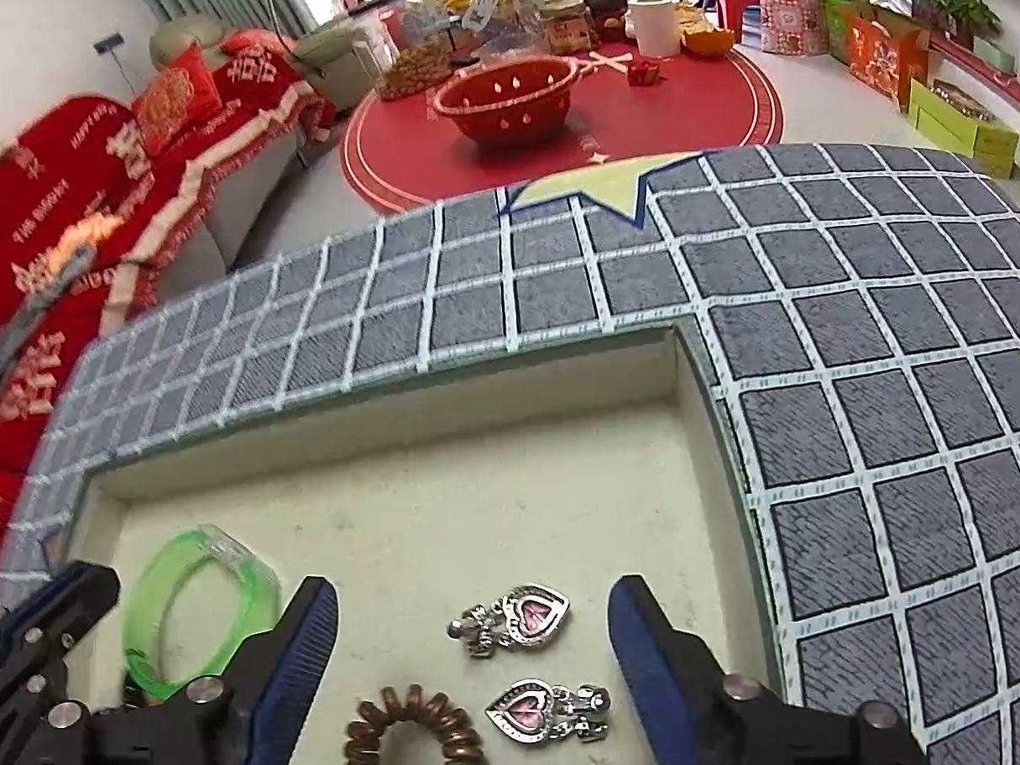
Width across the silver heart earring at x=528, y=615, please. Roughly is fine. 16 millimetres.
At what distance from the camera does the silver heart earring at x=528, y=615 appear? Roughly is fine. 145 millimetres.
